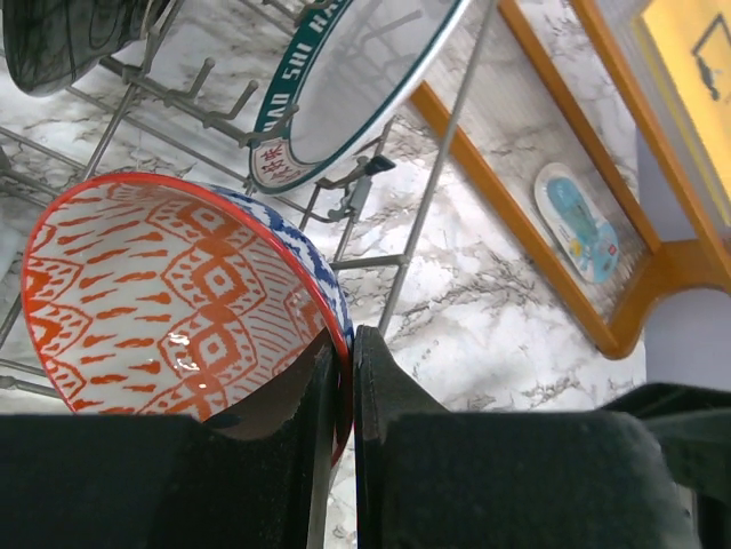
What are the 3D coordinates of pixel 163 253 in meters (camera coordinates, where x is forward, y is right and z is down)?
(0.162, -0.075, -0.010)

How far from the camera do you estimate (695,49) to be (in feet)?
1.185

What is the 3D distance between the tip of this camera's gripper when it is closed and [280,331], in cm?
3.3

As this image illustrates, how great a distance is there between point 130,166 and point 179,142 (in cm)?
3.8

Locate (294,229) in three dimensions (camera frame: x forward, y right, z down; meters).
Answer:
(0.132, -0.022, -0.015)

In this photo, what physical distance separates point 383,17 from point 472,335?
30.2cm

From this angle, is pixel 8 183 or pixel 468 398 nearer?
pixel 8 183

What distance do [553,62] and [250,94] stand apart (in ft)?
1.174

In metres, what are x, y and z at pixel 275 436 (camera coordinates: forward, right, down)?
(0.061, -0.013, 0.021)

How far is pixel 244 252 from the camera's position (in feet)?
0.523

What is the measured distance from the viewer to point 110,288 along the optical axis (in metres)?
0.164

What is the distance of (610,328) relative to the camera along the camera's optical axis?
0.551m

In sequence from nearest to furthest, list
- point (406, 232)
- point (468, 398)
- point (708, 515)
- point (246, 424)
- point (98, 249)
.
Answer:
point (246, 424), point (98, 249), point (708, 515), point (406, 232), point (468, 398)

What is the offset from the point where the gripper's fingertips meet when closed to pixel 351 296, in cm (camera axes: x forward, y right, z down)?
(23.7, -0.9, -0.5)

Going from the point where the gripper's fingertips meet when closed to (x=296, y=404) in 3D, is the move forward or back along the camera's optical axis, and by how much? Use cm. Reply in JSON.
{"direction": "back", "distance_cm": 6.7}

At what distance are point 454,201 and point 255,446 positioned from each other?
0.426 m

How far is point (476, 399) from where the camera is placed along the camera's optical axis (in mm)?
456

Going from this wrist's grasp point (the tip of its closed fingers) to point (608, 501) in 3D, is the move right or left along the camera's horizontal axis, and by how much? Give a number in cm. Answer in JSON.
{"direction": "right", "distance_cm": 2.3}

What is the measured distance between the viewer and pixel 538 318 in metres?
0.506

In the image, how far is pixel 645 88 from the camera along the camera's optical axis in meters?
0.350

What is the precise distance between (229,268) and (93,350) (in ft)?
0.200

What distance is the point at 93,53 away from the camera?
177 millimetres

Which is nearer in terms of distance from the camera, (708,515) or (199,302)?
(199,302)

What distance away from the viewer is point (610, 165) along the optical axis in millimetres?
555

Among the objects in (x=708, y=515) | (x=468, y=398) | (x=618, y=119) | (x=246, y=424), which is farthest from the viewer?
(x=618, y=119)

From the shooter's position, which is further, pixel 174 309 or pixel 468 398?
pixel 468 398

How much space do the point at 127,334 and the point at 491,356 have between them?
37.4cm
